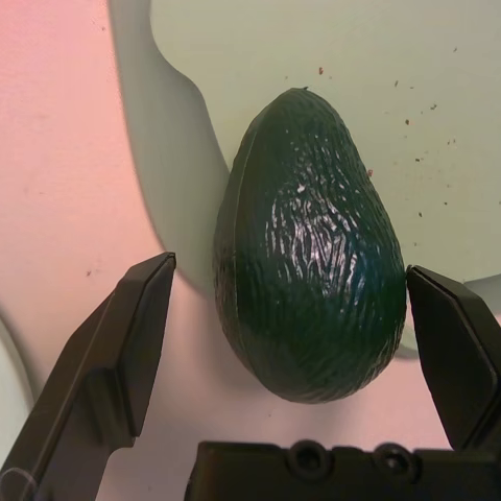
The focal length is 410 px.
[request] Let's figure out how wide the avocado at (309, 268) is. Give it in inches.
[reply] 2.1 inches
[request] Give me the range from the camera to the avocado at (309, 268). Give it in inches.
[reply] 4.1 inches
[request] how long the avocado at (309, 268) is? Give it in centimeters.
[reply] 7.8 centimeters
